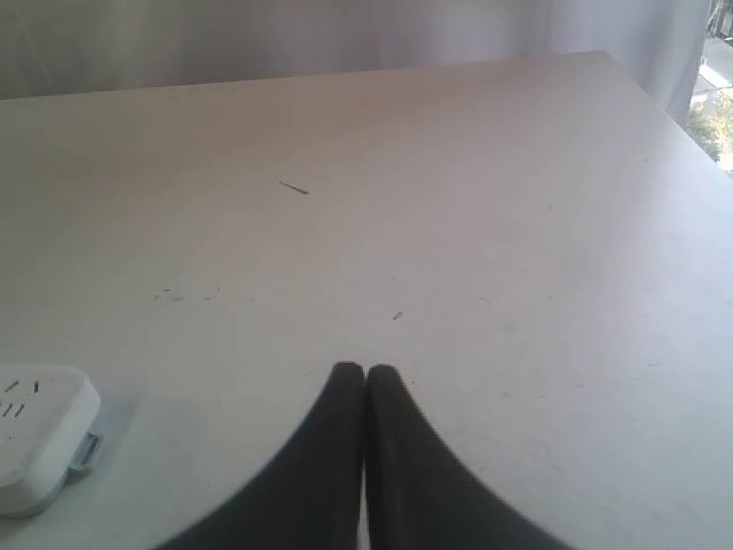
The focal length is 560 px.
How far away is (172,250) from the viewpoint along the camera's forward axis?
41.1 centimetres

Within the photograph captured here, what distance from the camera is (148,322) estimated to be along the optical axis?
35.4 centimetres

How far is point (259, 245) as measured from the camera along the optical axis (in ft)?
1.325

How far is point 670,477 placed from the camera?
24.2 cm

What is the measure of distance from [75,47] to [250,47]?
0.198m

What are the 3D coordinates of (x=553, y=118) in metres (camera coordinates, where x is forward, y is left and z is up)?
(0.510, -0.169, 0.117)

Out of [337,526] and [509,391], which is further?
[509,391]

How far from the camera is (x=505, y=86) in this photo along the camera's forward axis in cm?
57.5

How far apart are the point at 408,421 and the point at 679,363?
24.7 cm

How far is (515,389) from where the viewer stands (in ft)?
0.938

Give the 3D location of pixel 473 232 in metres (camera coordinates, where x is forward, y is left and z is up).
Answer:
(0.391, -0.075, 0.012)

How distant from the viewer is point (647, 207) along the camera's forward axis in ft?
1.285

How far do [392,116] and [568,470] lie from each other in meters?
0.380

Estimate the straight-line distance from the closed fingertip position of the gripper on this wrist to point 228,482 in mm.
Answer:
172

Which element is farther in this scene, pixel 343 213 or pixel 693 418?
pixel 343 213

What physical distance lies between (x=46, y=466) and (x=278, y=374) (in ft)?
0.371

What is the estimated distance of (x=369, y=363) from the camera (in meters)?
0.307

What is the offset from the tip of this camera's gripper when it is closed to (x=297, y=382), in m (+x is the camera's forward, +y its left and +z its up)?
(0.183, 0.036, -0.039)

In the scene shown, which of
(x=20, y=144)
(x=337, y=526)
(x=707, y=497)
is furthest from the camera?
(x=20, y=144)

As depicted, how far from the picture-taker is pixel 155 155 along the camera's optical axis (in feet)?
1.746

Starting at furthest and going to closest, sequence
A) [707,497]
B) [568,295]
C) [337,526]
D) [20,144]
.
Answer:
[20,144], [568,295], [707,497], [337,526]

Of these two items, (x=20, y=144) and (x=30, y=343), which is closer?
(x=30, y=343)

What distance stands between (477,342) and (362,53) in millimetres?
447

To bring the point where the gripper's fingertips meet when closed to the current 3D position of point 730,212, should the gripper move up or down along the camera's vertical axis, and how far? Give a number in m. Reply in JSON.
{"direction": "up", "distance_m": 0.056}

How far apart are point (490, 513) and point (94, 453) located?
0.268 meters

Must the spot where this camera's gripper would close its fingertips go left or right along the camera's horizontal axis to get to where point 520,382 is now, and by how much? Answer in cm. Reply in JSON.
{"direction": "right", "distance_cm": 8.0}

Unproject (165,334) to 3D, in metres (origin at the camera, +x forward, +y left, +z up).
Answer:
(0.344, 0.121, -0.051)
